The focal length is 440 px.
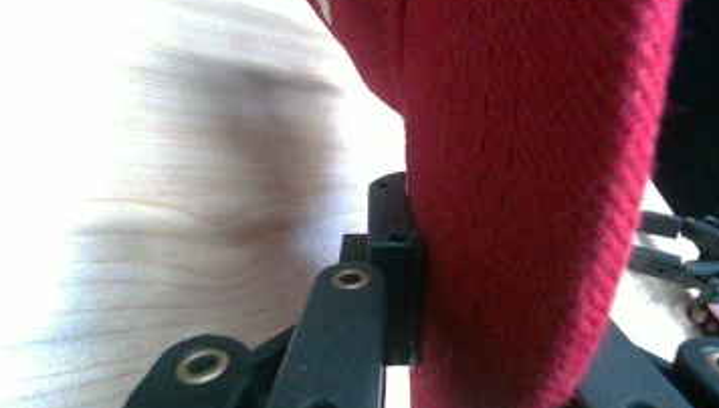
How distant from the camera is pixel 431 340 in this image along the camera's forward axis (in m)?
0.09

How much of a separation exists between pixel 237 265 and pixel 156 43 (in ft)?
0.41

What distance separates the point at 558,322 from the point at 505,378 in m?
0.01

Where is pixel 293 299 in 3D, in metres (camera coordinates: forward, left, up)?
(0.194, 0.028, -0.042)

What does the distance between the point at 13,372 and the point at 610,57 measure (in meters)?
0.17

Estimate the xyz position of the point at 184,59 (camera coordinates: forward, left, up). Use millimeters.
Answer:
(231, 91, 75)

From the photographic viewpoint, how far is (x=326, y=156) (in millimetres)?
252

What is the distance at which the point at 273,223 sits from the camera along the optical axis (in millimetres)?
209

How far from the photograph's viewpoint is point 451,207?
0.233 feet

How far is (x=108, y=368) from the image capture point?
0.14 meters

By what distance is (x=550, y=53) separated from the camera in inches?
1.83

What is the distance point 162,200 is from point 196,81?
0.07 meters

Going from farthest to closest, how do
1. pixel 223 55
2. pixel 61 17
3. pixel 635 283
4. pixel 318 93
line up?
1. pixel 635 283
2. pixel 318 93
3. pixel 223 55
4. pixel 61 17

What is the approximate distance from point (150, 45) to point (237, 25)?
62 mm

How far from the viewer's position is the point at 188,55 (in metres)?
0.23

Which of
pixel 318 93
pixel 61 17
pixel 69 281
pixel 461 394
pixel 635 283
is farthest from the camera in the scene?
pixel 635 283

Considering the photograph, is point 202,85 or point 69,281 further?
point 202,85

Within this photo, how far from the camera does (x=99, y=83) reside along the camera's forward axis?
0.645 ft

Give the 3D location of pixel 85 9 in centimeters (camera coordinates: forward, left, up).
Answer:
(21.3, 13.1, 9.3)

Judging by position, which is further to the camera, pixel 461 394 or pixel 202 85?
pixel 202 85

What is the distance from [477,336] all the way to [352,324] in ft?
0.07

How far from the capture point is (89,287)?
6.07 inches

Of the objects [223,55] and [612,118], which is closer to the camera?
[612,118]
